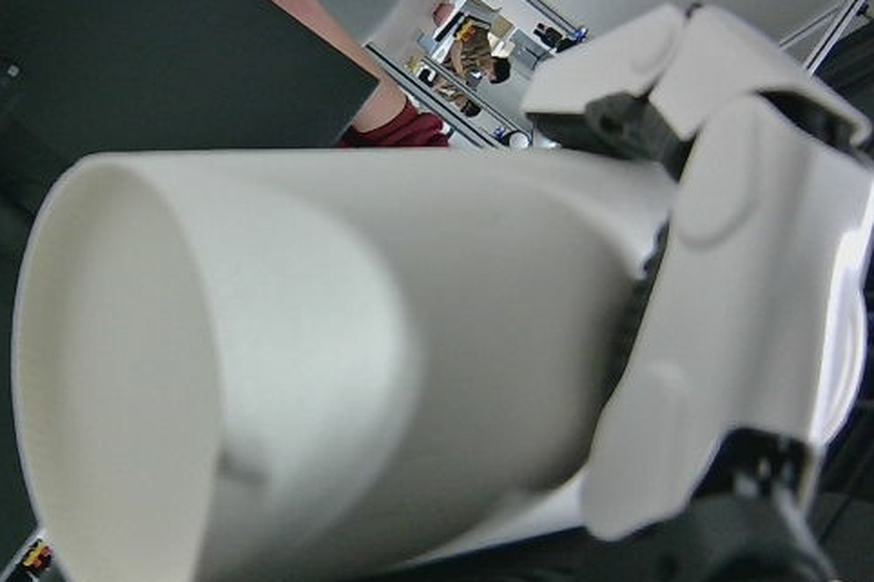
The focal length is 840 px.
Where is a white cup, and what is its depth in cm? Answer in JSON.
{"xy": [296, 363], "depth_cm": 8.8}
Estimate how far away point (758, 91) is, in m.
0.097
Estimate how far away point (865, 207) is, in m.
0.093
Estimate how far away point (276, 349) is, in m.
0.088
